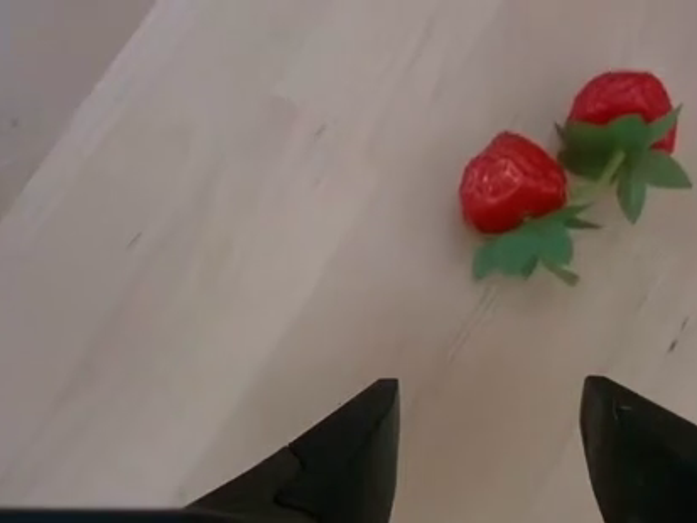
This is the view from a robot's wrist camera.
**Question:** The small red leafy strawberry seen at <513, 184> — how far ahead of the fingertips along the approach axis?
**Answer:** 0.054 m

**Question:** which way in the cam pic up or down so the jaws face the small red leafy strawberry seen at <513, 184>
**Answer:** up

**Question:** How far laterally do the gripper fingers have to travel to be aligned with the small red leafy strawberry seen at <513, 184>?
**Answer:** 0.013 m right

